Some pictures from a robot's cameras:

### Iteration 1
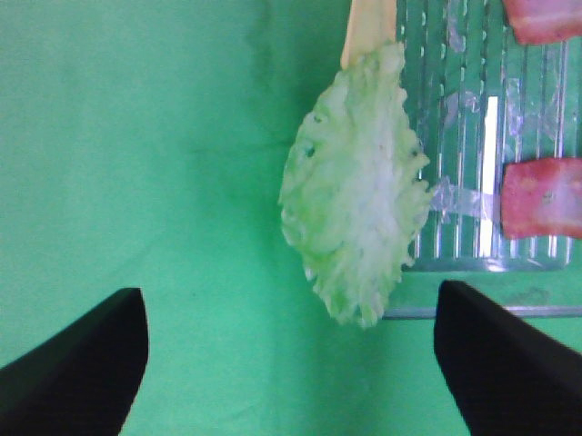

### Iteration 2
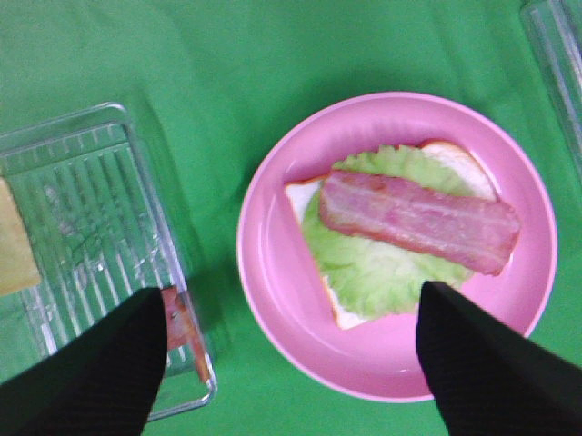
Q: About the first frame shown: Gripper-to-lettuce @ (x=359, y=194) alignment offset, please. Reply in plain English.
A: 1.2 inches to the right and 0.3 inches up to line up with the lettuce @ (x=359, y=194).
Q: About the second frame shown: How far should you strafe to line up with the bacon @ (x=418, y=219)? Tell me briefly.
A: I'd say 3.4 inches to the right.
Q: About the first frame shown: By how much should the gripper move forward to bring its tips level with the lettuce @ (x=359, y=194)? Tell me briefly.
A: 2.9 inches forward.
